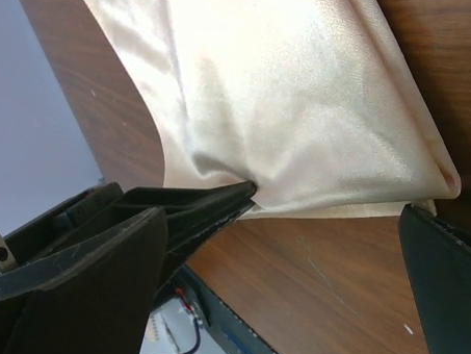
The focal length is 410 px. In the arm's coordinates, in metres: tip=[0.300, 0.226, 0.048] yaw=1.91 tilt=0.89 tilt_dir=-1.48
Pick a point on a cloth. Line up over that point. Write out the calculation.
Cloth: at (241, 19)
Where the gripper would land: (342, 179)
Offset right in the image ≈ -0.065 m
Offset up in the image ≈ 0.047 m
Image right, in the arm's axes = (cos(yaw), sin(yaw)) = (cos(1.91), sin(1.91)) = (-0.333, 0.943)
Image up, in the arm's axes = (-sin(yaw), cos(yaw)) = (-0.943, -0.333)
Move = offset right · image right + offset up · image up = -0.065 · (-0.333, 0.943) + 0.047 · (-0.943, -0.333) = (-0.023, -0.077) m
New position = tip + move = (0.300, 0.226) + (-0.023, -0.077) = (0.277, 0.149) m
Distance to move = √((-0.023)² + (-0.077)²) = 0.080 m
Lined up before moving (within 0.02 m)? 0.080 ≥ 0.02, so no
